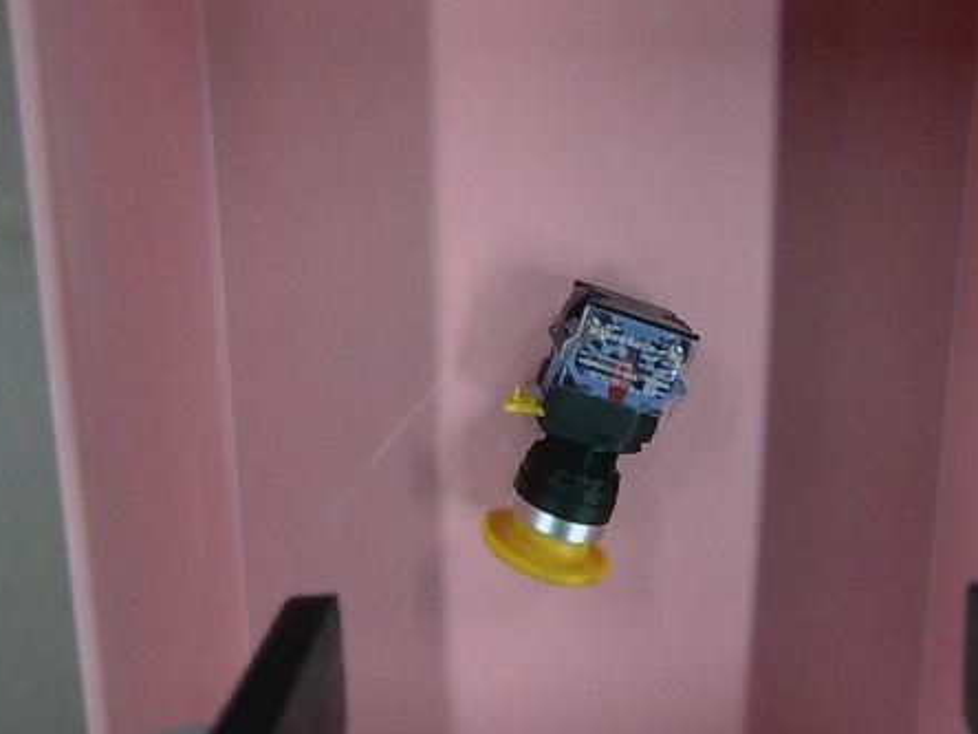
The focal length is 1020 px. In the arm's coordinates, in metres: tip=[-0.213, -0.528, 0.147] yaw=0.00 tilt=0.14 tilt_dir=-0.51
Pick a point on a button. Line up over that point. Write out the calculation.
Button: pixel (593, 426)
Spot straight below the gripper: (563, 391)
Offset right in the picture ≈ 0.008 m
Offset up in the picture ≈ -0.010 m
Picture right, in the arm's axes = (cos(yaw), sin(yaw)) = (cos(0.00), sin(0.00)) = (1.000, 0.000)
Picture up, in the arm's axes = (-sin(yaw), cos(yaw)) = (0.000, 1.000)
Move = offset right × picture right + offset up × picture up = 0.008 × (1.000, 0.000) + (-0.010) × (0.000, 1.000) = (0.008, -0.010) m
New position = tip + move = (-0.213, -0.528) + (0.008, -0.010) = (-0.205, -0.538) m
Length of the move = √(0.008² + (-0.010)²) = 0.013 m
Lined up before the move (within 0.02 m)? 0.013 < 0.02, so yes
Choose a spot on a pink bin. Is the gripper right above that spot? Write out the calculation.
Pink bin: pixel (128, 265)
Spot straight below the gripper: (563, 391)
Offset right in the picture ≈ -0.098 m
Offset up in the picture ≈ 0.045 m
Picture right, in the arm's axes = (cos(yaw), sin(yaw)) = (cos(0.00), sin(0.00)) = (1.000, 0.000)
Picture up, in the arm's axes = (-sin(yaw), cos(yaw)) = (0.000, 1.000)
Move = offset right × picture right + offset up × picture up = -0.098 × (1.000, 0.000) + 0.045 × (0.000, 1.000) = (-0.098, 0.045) m
New position = tip + move = (-0.213, -0.528) + (-0.098, 0.045) = (-0.311, -0.483) m
Length of the move = √((-0.098)² + 0.045²) = 0.108 m
Lined up (within 0.02 m)? 0.108 ≥ 0.02, so no
